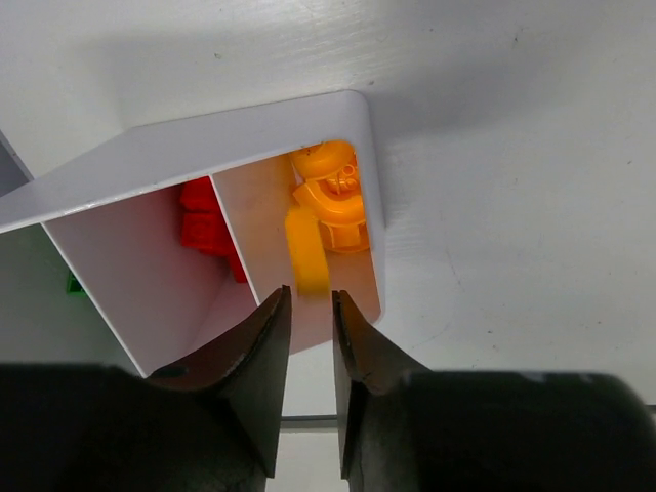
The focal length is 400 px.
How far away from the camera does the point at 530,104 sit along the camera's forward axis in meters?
0.191

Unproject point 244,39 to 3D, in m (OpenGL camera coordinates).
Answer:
(-0.040, 0.102, -0.194)

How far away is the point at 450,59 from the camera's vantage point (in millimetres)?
186

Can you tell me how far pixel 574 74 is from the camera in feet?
0.595

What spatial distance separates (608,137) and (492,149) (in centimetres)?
5.4

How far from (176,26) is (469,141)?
0.516 ft

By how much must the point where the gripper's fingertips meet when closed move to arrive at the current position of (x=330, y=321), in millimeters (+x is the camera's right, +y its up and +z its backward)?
(8, -18, -45)

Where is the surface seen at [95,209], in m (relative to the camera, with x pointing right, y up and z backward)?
(-0.085, 0.014, -0.146)

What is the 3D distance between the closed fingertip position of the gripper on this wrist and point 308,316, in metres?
0.051

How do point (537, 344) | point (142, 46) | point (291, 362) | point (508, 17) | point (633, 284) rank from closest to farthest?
point (508, 17) → point (142, 46) → point (633, 284) → point (537, 344) → point (291, 362)

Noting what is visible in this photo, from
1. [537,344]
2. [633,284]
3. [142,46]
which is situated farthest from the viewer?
[537,344]

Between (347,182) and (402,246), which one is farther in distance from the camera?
(402,246)

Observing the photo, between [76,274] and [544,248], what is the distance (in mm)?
236

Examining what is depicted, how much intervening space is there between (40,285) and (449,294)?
0.740 ft

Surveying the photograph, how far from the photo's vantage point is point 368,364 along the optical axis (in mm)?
80

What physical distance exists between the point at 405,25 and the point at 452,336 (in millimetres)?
202

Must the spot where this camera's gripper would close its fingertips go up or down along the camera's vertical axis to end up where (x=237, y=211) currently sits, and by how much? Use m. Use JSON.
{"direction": "up", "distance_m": 0.031}

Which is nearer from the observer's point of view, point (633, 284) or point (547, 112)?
point (547, 112)

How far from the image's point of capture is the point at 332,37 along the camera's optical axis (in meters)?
0.188

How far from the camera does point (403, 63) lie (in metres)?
0.190

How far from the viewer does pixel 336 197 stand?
0.216m

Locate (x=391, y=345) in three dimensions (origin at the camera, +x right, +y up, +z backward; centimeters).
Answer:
(1.5, -2.3, -9.3)

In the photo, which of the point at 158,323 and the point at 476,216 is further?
the point at 476,216

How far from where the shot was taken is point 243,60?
7.86 inches

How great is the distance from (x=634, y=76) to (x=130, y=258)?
0.234 m

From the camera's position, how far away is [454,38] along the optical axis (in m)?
0.180

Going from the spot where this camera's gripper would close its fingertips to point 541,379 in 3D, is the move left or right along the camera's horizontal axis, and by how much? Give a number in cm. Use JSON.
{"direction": "right", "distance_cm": 2.4}
